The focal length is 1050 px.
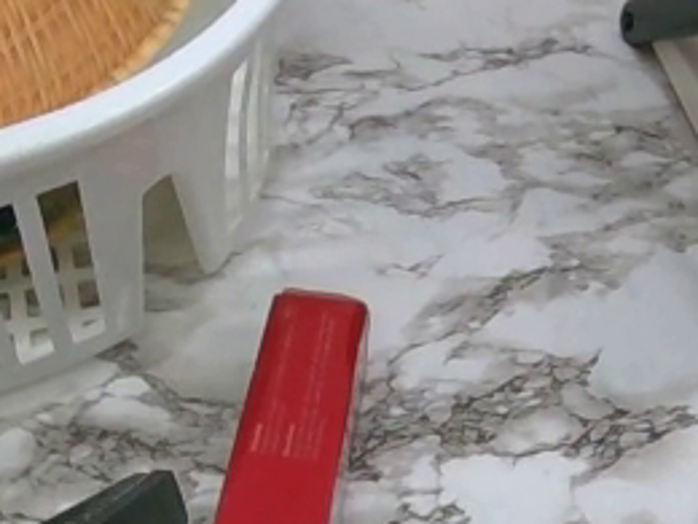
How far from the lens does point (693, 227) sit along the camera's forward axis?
1.757ft

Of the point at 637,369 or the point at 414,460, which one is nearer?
the point at 414,460

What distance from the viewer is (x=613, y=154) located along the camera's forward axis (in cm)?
56.5

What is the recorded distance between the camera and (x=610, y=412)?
46.3 centimetres

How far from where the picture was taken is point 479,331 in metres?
0.488

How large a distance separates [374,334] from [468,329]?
44 mm

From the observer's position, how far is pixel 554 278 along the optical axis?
1.673 ft

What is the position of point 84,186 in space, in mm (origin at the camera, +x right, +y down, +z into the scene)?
(-86, -24, 368)

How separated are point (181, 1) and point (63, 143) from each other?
0.113 metres

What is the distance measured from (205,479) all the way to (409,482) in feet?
0.275

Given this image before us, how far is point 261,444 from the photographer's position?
39.3cm

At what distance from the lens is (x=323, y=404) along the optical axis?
40.4 cm

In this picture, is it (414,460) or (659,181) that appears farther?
(659,181)

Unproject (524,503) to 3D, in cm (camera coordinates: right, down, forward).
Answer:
(7.4, 10.2, 43.3)

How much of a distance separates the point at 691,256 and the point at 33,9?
329mm

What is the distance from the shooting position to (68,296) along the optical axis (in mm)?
417

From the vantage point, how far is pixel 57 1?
1.609 ft

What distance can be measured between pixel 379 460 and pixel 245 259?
0.123 metres

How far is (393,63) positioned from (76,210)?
0.260m

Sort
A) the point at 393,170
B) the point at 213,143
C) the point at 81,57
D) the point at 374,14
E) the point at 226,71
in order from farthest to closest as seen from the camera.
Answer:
1. the point at 374,14
2. the point at 393,170
3. the point at 81,57
4. the point at 213,143
5. the point at 226,71

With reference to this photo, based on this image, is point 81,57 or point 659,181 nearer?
point 81,57

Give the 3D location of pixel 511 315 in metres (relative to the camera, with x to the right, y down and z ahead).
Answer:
(0.077, 0.026, 0.495)

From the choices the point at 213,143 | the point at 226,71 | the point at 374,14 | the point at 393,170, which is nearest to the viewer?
the point at 226,71
